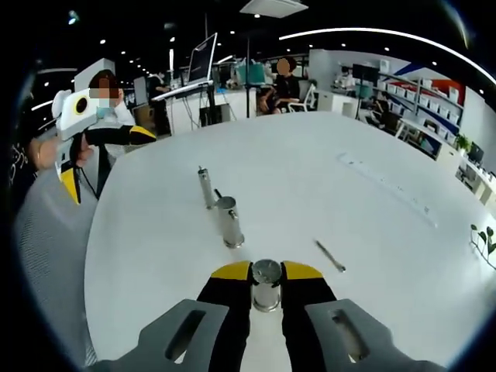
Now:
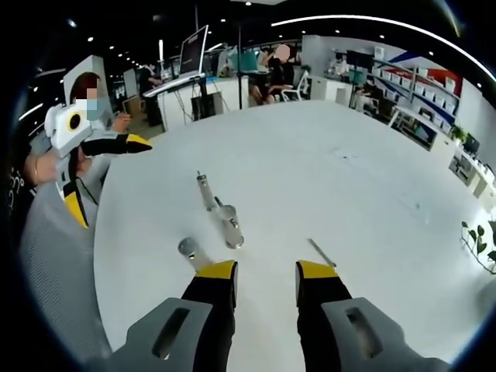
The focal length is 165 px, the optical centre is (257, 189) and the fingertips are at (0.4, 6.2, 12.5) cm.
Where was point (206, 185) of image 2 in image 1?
[207, 179]
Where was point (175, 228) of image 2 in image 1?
[174, 225]
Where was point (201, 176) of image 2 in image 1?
[202, 170]
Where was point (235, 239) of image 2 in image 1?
[235, 238]
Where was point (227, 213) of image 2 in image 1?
[225, 203]
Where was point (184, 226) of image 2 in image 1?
[183, 223]
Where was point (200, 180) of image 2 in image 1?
[201, 174]
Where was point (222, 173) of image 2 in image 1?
[225, 173]
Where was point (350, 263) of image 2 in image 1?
[359, 266]
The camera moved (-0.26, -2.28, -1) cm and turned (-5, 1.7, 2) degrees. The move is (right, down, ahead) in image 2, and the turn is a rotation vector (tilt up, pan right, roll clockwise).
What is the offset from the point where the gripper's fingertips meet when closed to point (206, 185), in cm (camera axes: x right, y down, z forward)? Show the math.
Same point in image 1: (207, 179)
Lens distortion: small
Corrected for the turn = (207, 179) rotated by (5, -1.7, -2) degrees = (201, 166)
Parallax in y = 166 − 185 = -19 px
Pixels from centre = 166 − 189 = -23 px
Depth = (focal length × move down − pixels from centre × move ahead) ÷ parallax = (165 × (-2.28) − (-23) × (-1)) ÷ (-19) = (-376.2 − 23) ÷ (-19) = -399.2 ÷ (-19) = 21.0 cm
Right of the camera ≈ -6.8 cm
Down from the camera ≈ -0.5 cm
From the fingertips = (right, down, depth) − fingertips = (-6.8, -0.5, 21.0) − (0.4, 6.2, 12.5) = (-7.2, -6.7, 8.5) cm
Between the fingers? no
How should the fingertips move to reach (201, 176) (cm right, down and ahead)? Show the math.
Same point in image 1: (202, 170)
Lens distortion: small
Corrected for the turn = (202, 170) rotated by (5, -1.7, -2) degrees = (195, 157)
Parallax in y = 157 − 176 = -19 px
Pixels from centre = 157 − 189 = -32 px
Depth = (focal length × move down − pixels from centre × move ahead) ÷ parallax = (165 × (-2.28) − (-32) × (-1)) ÷ (-19) = (-376.2 − 32) ÷ (-19) = -408.2 ÷ (-19) = 21.5 cm
Right of the camera ≈ -7.8 cm
Down from the camera ≈ -1.8 cm
From the fingertips = (right, down, depth) − fingertips = (-7.8, -1.8, 21.5) − (0.4, 6.2, 12.5) = (-8.2, -8.0, 9.0) cm
Between the fingers? no
